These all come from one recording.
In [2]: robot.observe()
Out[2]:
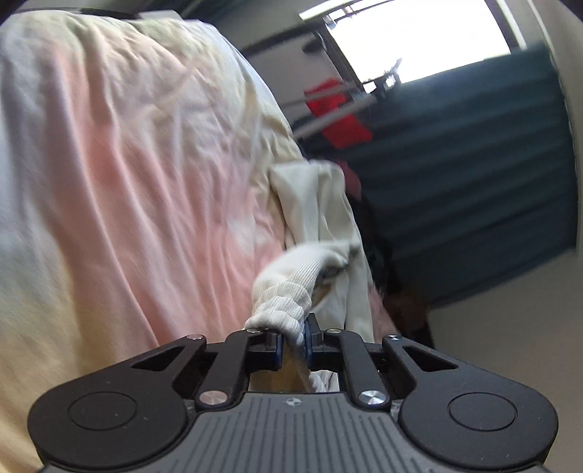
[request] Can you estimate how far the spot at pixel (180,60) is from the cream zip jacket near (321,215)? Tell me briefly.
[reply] Close to 38.8 cm.
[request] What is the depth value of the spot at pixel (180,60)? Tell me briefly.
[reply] 28.3 cm from the camera.
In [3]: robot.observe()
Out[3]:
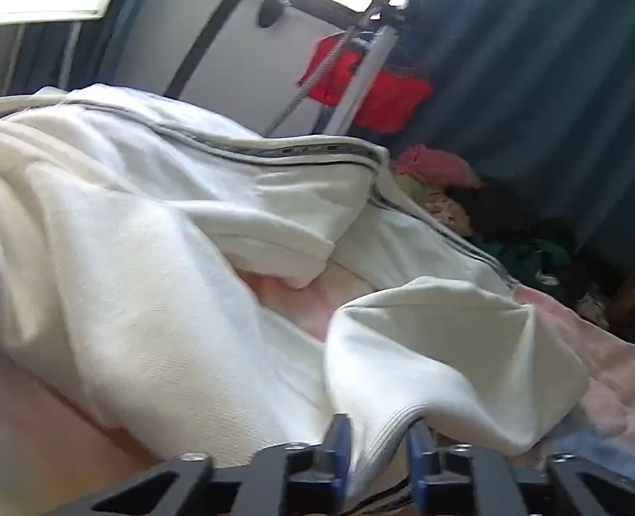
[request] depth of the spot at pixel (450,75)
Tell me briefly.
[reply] About 162.6 cm from the camera.
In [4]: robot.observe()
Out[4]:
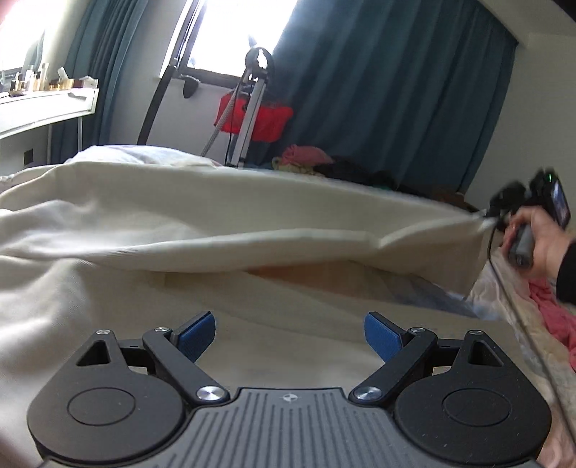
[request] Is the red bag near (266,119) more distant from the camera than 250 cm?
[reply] no
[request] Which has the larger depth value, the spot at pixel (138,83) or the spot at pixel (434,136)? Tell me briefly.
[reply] The spot at pixel (434,136) lies farther out.
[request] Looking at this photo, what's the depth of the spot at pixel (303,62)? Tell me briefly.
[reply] 137.7 cm from the camera.
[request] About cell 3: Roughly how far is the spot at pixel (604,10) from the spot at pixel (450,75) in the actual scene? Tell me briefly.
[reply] roughly 71.3 cm
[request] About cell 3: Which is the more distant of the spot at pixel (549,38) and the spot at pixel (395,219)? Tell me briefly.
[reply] That's the spot at pixel (549,38).
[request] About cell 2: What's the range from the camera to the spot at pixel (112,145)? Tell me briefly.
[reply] About 17.1 cm.
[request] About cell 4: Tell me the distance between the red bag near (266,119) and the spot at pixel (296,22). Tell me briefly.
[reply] Best guess: 82.8 cm.
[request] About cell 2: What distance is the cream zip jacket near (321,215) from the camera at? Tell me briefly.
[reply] The camera is 54.5 cm from the cream zip jacket near (321,215).
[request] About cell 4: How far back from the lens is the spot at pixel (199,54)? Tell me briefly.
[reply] 141.9 cm.
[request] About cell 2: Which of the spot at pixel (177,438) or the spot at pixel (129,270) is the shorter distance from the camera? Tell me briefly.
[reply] Looks like the spot at pixel (177,438).
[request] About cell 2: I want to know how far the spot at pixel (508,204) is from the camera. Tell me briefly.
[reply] The depth is 152.7 cm.
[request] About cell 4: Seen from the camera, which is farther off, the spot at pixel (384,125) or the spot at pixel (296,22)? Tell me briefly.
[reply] The farther one is the spot at pixel (384,125).
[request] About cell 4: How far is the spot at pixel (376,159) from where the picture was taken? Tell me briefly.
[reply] The spot at pixel (376,159) sits about 170.8 cm away.
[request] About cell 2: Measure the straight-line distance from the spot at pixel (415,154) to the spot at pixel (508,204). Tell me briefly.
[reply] Around 85.0 cm, point to point.
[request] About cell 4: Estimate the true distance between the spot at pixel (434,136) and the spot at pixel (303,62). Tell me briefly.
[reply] About 105.9 cm.
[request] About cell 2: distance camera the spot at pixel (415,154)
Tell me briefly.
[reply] 155.2 cm, roughly.
